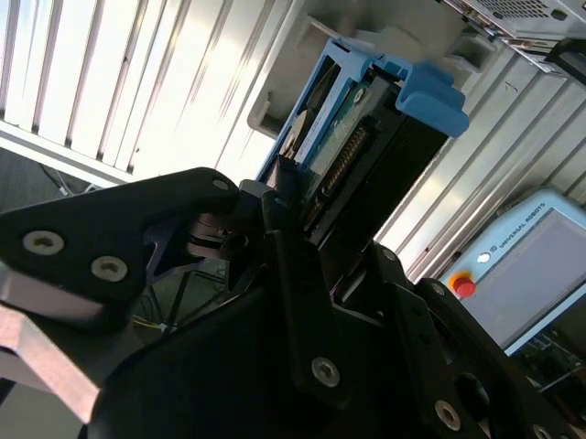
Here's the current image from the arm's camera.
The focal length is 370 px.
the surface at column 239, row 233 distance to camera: 11.3cm
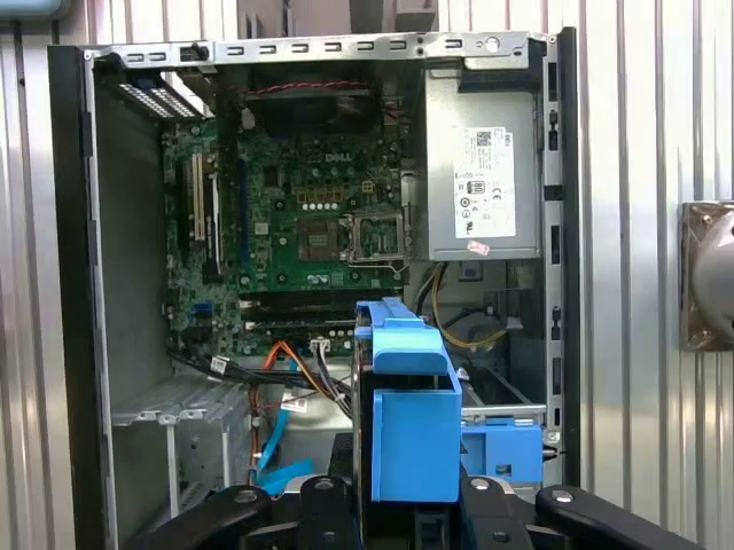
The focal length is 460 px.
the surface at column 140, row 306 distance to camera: 40.8cm
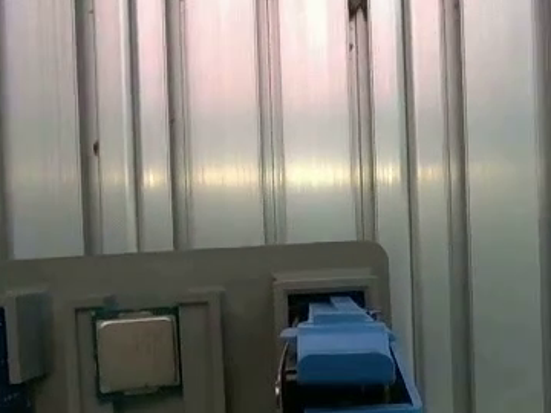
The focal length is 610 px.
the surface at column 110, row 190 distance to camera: 27.3cm
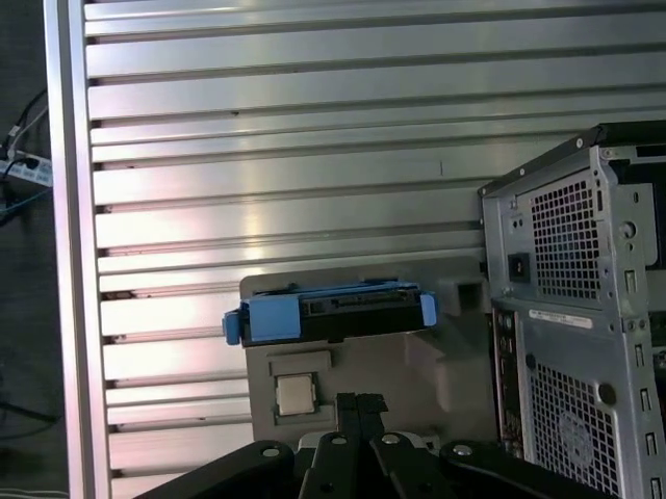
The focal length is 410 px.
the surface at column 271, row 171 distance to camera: 38.3cm
